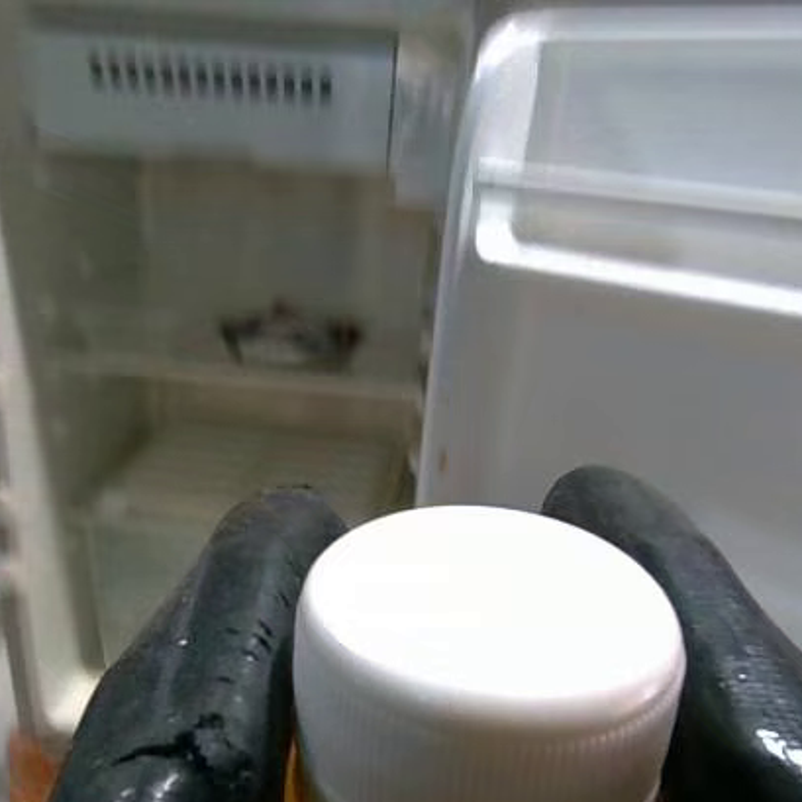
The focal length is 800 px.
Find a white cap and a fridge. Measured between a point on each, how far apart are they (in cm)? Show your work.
White cap: at (489, 655), depth: about 5.8 cm
Fridge: at (702, 255), depth: about 44.6 cm
Gap across the image: about 21.4 cm
Depth gap = 44.6 - 5.8 = 38.8 cm
Straight-line distance = sqrt(gap across the image^2 + depth gap^2) = sqrt(21.4^2 + 38.8^2) = 44.3 cm
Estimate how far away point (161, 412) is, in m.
1.10
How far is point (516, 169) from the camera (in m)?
0.50
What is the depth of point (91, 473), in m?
0.94
